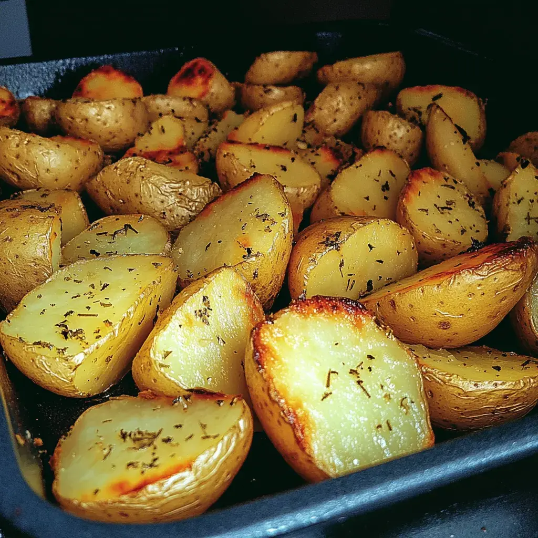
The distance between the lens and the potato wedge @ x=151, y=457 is 276 mm.
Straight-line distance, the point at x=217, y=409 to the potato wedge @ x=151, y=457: 26 mm.
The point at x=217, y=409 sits 287 mm from the camera.
